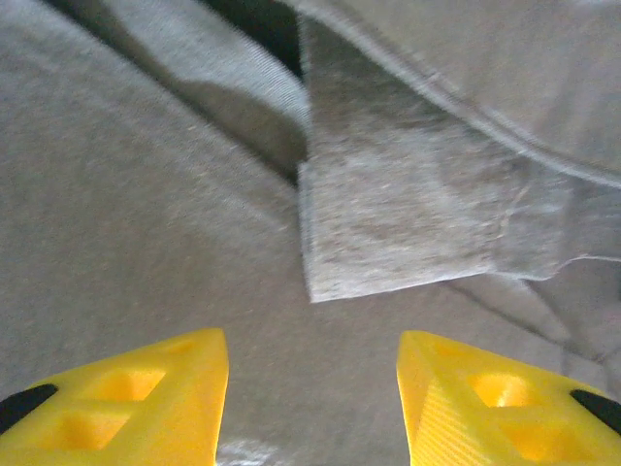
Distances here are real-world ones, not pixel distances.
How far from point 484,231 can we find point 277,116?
87mm

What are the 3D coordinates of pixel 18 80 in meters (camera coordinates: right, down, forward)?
(-0.061, -0.032, 0.079)

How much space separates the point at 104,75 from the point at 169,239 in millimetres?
44

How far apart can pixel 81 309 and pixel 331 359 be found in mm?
91

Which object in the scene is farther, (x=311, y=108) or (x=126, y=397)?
(x=311, y=108)

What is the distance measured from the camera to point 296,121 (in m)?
0.099

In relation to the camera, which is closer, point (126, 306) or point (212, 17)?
point (212, 17)

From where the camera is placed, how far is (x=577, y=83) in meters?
0.115

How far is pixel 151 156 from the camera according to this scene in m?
0.094

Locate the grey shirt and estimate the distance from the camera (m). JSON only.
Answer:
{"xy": [146, 214], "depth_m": 0.101}

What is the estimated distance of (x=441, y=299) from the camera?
0.492ft

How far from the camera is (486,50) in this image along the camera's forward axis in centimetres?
10.3

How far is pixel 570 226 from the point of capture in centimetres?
14.8

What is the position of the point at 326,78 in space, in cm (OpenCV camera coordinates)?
(0.4, -3.9, 9.5)

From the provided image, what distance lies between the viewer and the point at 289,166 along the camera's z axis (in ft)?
0.345

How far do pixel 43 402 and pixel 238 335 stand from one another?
0.074m

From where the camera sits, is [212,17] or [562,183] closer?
[212,17]

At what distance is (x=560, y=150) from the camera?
127mm
